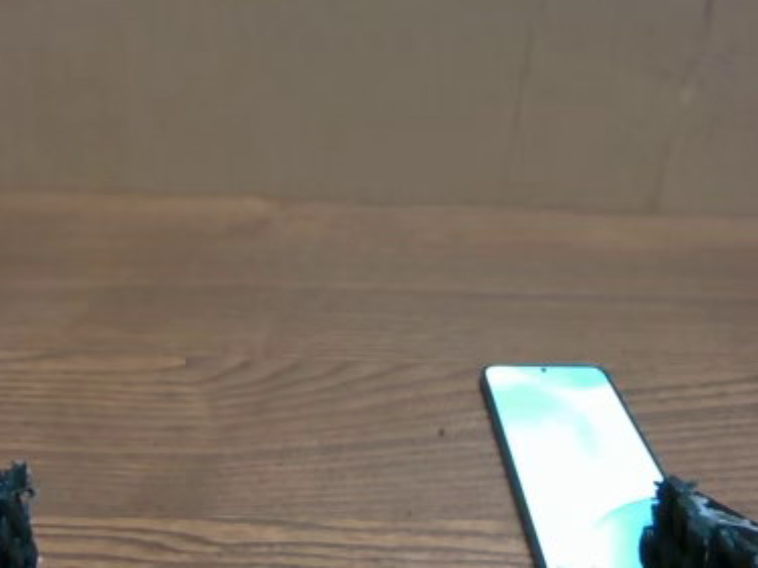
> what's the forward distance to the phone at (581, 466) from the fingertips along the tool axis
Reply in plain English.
Looking down the gripper's axis, the fingertips are behind the phone at (581, 466) by 18.3 cm.
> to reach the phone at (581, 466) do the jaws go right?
Yep.
